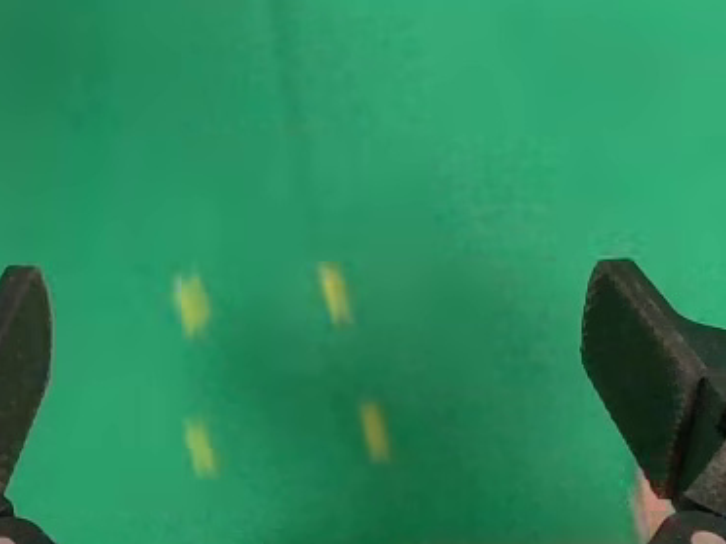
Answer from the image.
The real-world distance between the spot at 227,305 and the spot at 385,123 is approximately 12 cm.
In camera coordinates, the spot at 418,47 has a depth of 43 cm.
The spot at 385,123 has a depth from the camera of 43 cm.
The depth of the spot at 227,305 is 41 cm.
